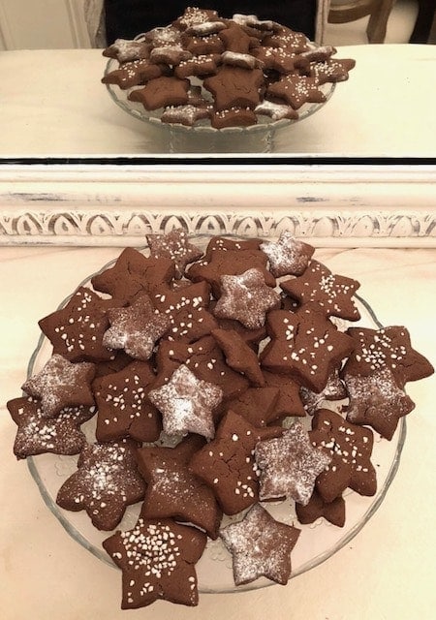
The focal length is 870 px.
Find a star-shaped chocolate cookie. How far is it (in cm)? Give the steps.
Location: (232, 462)
Edges: (224, 511), (240, 416)
Apparent span = sqrt((240 - 224)^2 + (511 - 416)^2) = 96 px
True span ≈ 7.1 cm
Depth = focal length * true span / apparent span = 870 * 7.1 / 96 = 64.3 cm
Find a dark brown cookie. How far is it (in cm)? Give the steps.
Location: (157, 562)
Edges: (114, 562), (199, 559)
Apparent span = sqrt((199 - 114)^2 + (562 - 559)^2) = 85 px
True span ≈ 6.1 cm
Depth = focal length * true span / apparent span = 870 * 6.1 / 85 = 62.4 cm
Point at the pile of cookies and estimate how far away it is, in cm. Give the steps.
Location: (214, 404)
Edges: (19, 456), (403, 328)
Apparent span = sqrt((403 - 19)^2 + (456 - 328)^2) = 405 px
True span ≈ 31.6 cm
Depth = focal length * true span / apparent span = 870 * 31.6 / 405 = 67.9 cm
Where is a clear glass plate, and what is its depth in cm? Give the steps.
Location: (216, 552)
Edges: (36, 482), (382, 500)
Apparent span = sqrt((382 - 36)^2 + (500 - 482)^2) = 346 px
True span ≈ 26.5 cm
Depth = focal length * true span / apparent span = 870 * 26.5 / 346 = 66.6 cm
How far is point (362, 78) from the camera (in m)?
0.835
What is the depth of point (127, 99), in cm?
82.0
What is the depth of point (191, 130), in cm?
80.0
